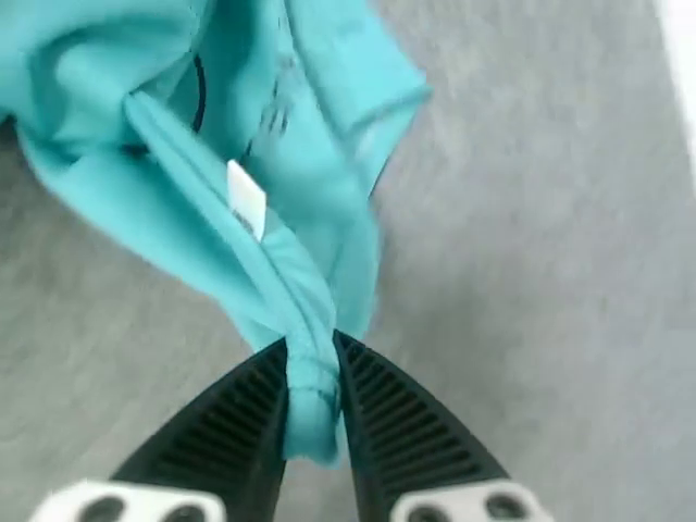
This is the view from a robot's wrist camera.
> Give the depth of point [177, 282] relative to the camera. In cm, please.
23.1 cm
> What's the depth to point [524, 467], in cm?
30.9 cm
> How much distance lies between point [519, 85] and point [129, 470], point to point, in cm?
26.4 cm
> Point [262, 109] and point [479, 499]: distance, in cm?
18.3 cm
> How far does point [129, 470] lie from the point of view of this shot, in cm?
7.9 cm
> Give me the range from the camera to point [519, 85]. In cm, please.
27.1 cm
